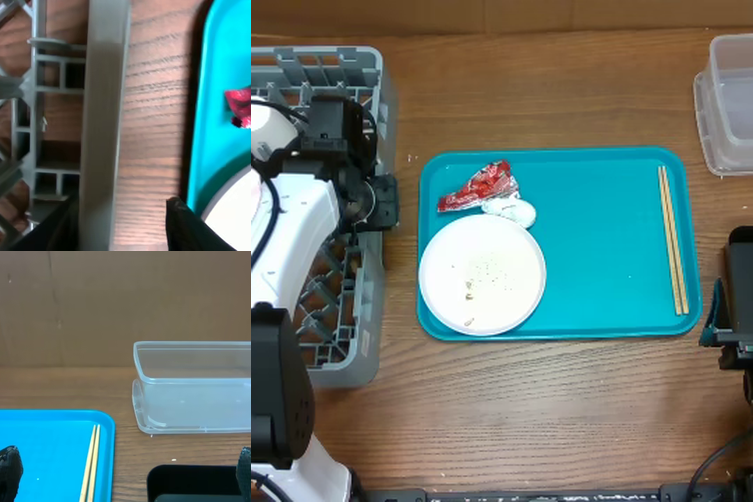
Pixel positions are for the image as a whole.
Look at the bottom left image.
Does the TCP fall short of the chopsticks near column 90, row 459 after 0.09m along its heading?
Yes
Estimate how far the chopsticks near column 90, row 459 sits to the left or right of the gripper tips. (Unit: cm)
Something like 5.6cm left.
